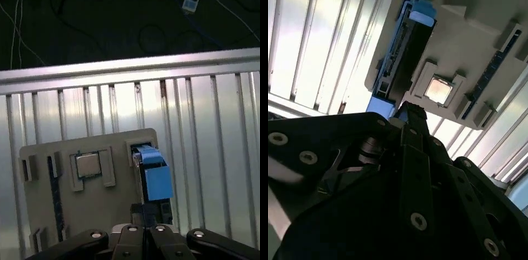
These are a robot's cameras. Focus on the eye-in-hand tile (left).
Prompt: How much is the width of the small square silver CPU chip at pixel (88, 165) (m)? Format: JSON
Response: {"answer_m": 0.033}

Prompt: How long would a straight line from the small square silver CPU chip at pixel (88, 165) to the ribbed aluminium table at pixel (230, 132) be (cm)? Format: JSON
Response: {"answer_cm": 22.5}

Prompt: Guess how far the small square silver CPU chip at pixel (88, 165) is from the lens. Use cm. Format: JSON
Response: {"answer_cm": 32.1}

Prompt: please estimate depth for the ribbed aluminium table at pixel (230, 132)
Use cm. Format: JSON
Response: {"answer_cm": 34.7}

